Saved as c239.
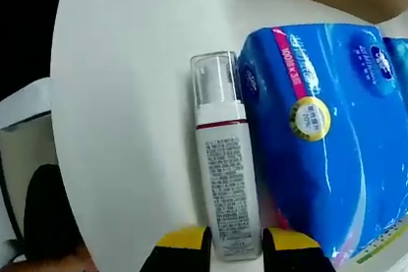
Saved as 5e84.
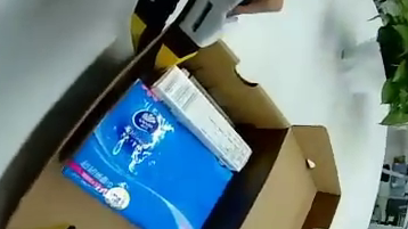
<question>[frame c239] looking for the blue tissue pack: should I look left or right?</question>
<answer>right</answer>
